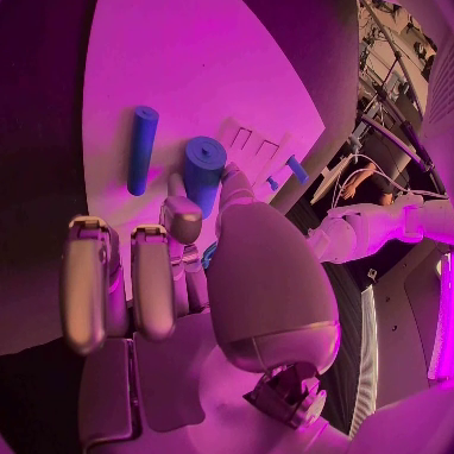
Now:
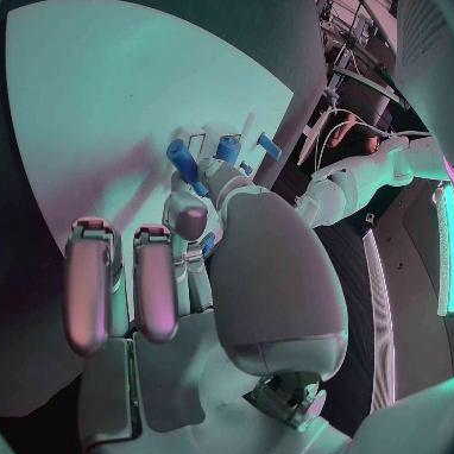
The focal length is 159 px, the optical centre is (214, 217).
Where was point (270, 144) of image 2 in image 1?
[298, 167]
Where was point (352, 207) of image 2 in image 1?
[361, 251]
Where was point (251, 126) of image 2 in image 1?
[285, 144]
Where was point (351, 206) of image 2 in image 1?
[360, 249]
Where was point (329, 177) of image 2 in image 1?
[344, 217]
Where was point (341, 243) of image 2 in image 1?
[340, 291]
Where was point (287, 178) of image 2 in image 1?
[297, 214]
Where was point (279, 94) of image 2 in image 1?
[313, 124]
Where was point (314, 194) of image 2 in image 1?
[327, 229]
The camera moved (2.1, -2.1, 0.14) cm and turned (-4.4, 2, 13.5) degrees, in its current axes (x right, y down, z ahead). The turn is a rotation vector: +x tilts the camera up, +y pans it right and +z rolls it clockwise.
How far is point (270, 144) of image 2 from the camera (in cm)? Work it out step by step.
Same point in image 1: (298, 167)
Lens distortion: too large to triangulate
Depth by eye ≈ 23.4 cm
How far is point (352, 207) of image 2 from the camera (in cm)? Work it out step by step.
Same point in image 1: (361, 251)
Lens distortion: too large to triangulate
Depth by eye ≈ 30.9 cm
